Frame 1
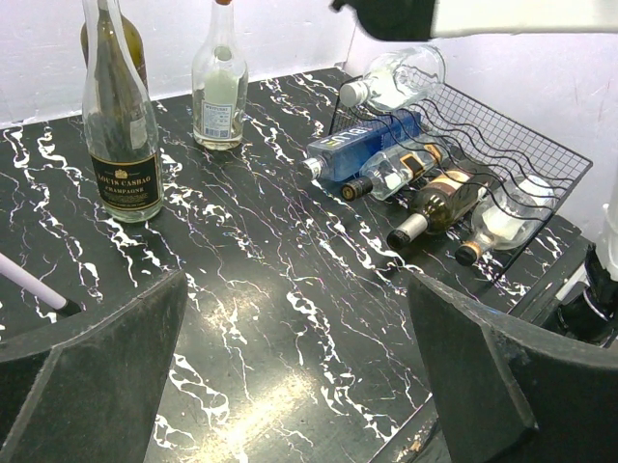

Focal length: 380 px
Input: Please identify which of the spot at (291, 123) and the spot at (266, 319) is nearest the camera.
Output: The spot at (266, 319)
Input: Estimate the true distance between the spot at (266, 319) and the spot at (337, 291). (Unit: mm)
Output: 107 mm
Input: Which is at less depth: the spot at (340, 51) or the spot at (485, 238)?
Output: The spot at (485, 238)
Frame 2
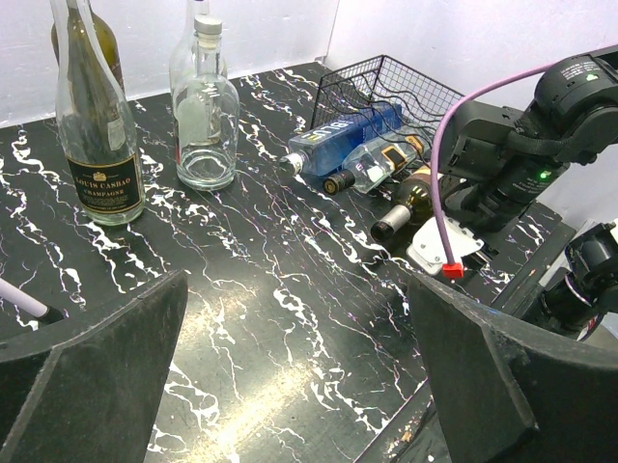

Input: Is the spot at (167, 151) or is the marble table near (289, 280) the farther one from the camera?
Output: The spot at (167, 151)
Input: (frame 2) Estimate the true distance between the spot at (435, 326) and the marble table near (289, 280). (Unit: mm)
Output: 393 mm
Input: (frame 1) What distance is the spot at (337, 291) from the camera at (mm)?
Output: 511 mm
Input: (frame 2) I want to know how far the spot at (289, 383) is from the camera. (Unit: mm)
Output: 413 mm
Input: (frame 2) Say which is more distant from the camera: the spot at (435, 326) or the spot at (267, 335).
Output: The spot at (267, 335)
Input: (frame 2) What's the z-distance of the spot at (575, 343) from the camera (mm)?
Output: 79 mm
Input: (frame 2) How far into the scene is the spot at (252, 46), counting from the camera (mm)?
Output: 862 mm
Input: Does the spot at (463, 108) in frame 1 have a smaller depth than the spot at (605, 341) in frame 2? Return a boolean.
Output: False
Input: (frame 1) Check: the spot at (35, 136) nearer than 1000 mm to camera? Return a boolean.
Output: True
